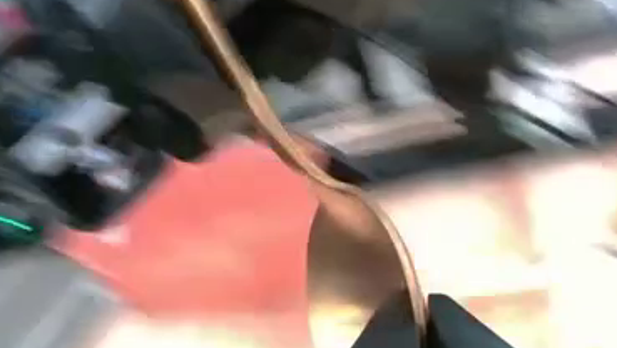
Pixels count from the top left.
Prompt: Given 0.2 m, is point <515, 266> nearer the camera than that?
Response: no

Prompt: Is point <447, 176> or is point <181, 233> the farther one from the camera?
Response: point <447, 176>

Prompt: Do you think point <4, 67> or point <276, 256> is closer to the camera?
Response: point <4, 67>

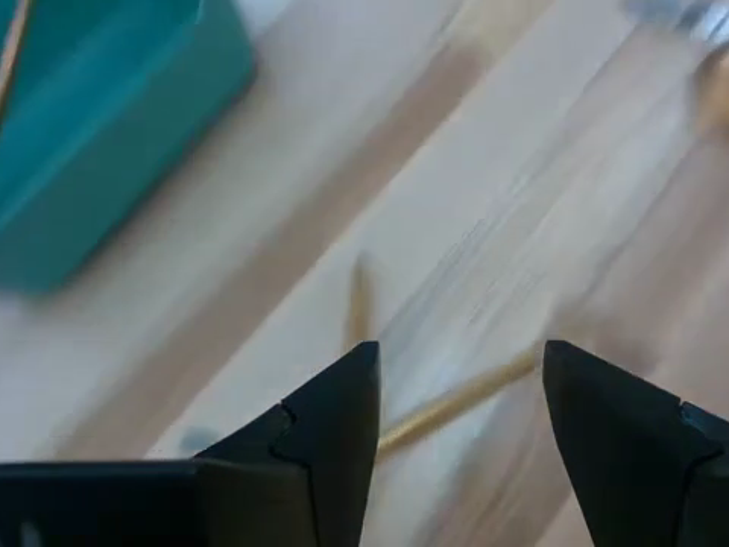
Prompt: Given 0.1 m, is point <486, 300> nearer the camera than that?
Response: no

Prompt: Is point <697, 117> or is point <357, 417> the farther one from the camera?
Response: point <697, 117>

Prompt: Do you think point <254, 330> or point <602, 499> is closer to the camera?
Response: point <602, 499>

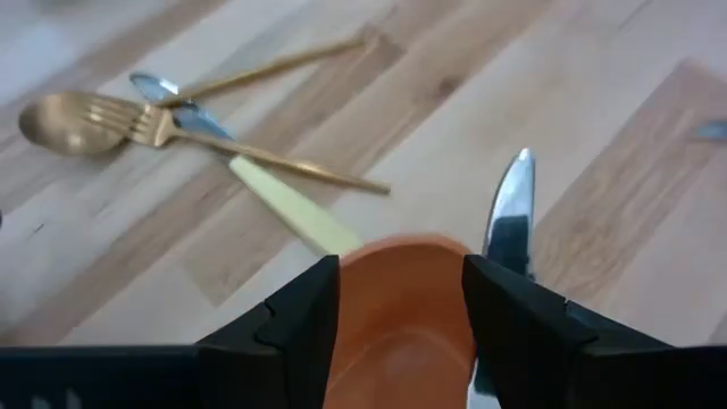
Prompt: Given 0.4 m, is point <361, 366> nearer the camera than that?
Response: yes

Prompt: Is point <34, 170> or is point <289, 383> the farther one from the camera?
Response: point <34, 170>

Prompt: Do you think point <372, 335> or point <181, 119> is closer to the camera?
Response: point <372, 335>

